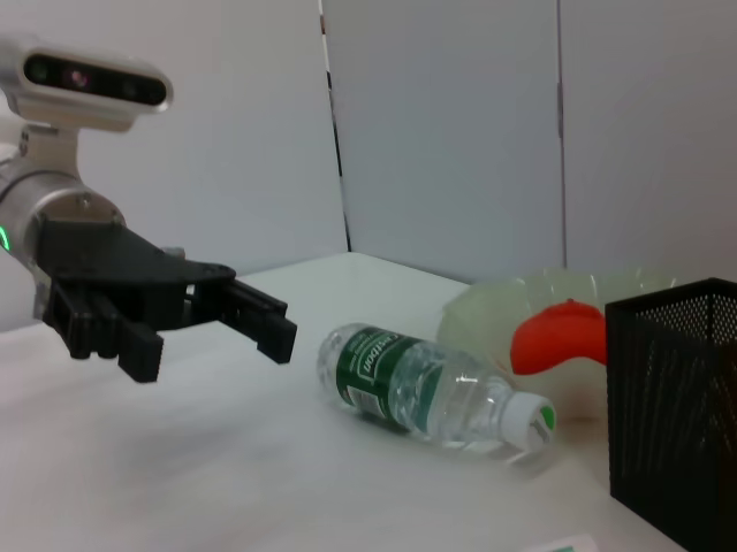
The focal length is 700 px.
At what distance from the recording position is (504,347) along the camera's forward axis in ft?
1.809

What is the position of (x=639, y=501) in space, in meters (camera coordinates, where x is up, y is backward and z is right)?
(-0.115, -0.359, 0.135)

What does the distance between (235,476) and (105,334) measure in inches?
6.55

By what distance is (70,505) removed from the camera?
43.2 centimetres

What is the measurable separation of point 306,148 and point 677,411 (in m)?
0.716

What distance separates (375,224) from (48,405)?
1.589 ft

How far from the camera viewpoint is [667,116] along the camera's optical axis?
0.535m

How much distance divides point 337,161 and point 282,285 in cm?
21.3

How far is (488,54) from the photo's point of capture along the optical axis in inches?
26.94

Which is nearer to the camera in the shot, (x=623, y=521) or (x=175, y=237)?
(x=623, y=521)

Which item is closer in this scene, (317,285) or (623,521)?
(623,521)

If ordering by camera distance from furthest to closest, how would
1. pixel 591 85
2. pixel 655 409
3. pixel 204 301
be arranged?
1. pixel 591 85
2. pixel 204 301
3. pixel 655 409

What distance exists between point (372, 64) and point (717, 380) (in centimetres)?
65.8

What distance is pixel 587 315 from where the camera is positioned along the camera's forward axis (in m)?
0.486

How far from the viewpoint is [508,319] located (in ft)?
1.883

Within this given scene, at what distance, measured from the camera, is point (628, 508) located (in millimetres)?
371

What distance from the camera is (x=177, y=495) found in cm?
43.1

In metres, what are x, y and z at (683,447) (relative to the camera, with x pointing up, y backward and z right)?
(-0.078, -0.320, 0.140)

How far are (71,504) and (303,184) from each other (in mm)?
599

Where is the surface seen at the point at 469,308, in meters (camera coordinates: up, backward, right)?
(-0.025, -0.559, 0.075)

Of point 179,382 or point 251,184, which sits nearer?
point 179,382

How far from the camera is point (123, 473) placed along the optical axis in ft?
1.522

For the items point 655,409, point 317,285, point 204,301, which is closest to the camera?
point 655,409
